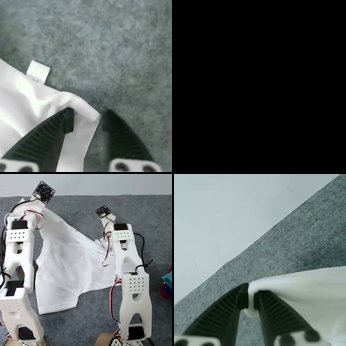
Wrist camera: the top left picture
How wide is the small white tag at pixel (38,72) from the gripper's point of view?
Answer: Best guess: 14 mm.
